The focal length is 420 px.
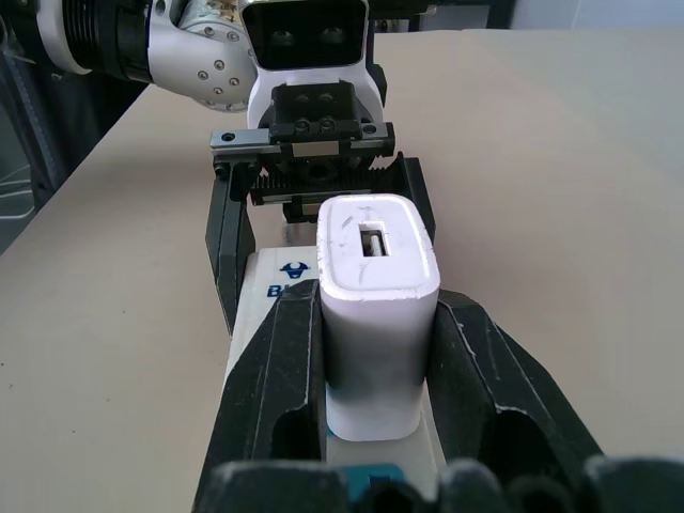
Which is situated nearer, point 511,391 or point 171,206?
point 511,391

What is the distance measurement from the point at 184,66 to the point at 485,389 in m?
0.253

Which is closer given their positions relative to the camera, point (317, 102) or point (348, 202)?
point (348, 202)

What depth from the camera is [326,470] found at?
4.8cm

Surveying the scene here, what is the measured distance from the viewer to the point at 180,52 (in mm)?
243

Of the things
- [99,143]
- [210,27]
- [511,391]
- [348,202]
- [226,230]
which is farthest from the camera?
[99,143]

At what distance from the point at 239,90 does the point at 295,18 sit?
0.117m

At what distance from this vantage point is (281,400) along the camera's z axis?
60 mm

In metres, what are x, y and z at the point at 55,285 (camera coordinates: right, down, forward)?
(-0.149, 0.016, 0.221)

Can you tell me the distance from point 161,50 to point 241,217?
0.462 feet

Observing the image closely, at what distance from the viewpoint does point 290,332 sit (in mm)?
72

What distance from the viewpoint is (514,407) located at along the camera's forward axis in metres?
0.060

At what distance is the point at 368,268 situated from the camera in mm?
84

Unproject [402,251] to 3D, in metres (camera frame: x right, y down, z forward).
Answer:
(0.014, -0.001, 0.088)

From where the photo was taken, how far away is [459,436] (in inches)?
2.72

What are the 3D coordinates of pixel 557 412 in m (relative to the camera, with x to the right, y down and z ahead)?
(0.032, 0.023, 0.060)

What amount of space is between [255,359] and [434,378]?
3.7cm

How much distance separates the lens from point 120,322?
0.654 ft

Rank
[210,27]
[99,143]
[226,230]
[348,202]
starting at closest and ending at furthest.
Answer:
[348,202] < [226,230] < [210,27] < [99,143]

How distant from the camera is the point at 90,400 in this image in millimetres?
167

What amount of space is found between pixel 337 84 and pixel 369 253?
0.107 meters

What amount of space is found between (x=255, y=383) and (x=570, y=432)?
4.5 centimetres

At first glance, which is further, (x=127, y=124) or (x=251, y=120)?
(x=127, y=124)
